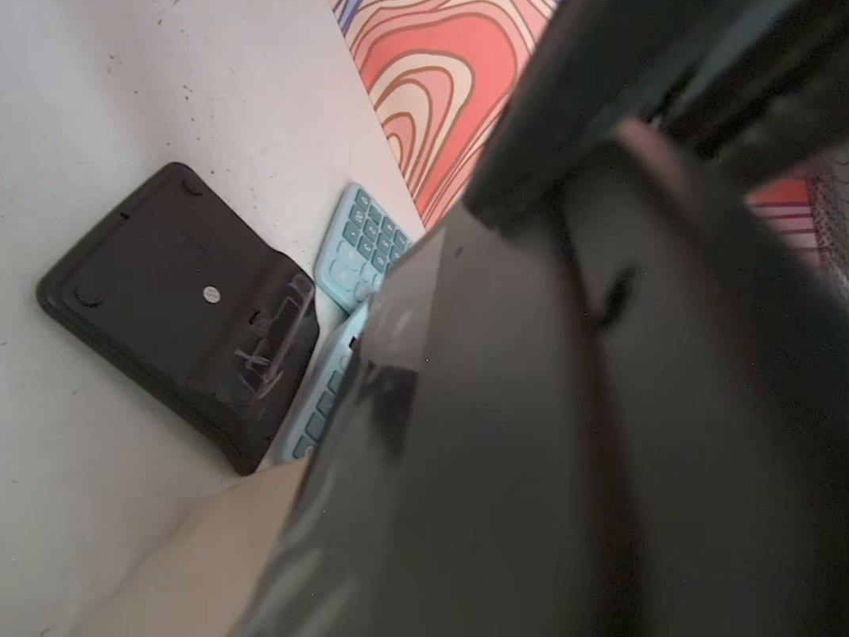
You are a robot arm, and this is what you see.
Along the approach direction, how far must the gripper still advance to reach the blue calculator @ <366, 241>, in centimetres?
36.6 centimetres
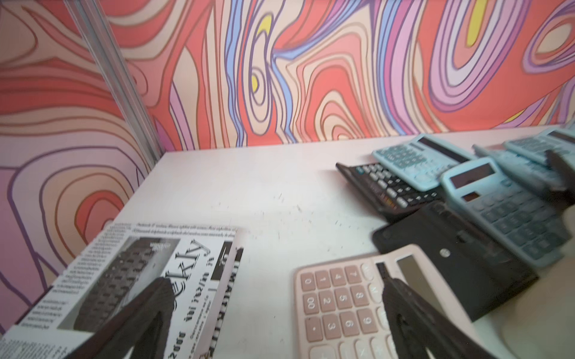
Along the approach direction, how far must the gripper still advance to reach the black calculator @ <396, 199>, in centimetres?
19.5 centimetres
